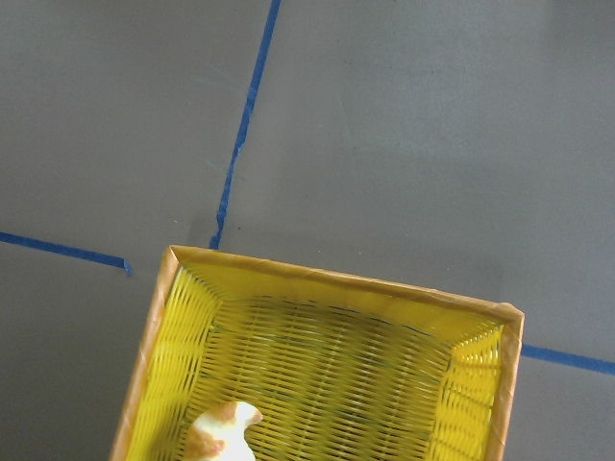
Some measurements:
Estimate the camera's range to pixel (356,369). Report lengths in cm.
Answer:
~39.0 cm
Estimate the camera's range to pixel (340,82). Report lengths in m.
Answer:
~0.449 m
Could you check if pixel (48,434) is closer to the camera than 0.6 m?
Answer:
yes
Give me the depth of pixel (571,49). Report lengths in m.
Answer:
~0.418 m
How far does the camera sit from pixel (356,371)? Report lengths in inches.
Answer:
~15.3 in
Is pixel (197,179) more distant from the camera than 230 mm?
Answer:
yes
